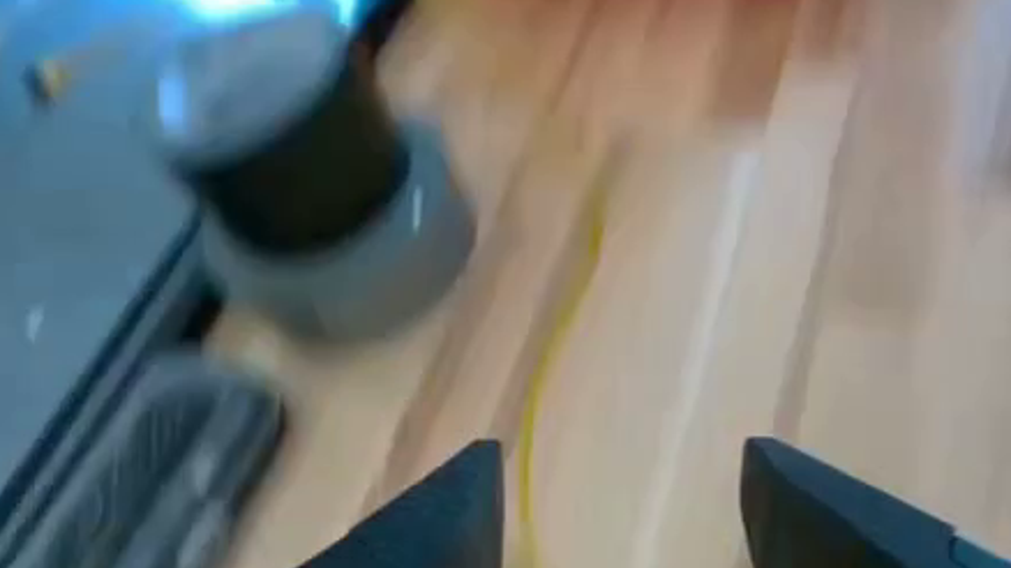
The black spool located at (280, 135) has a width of 9.3 cm.
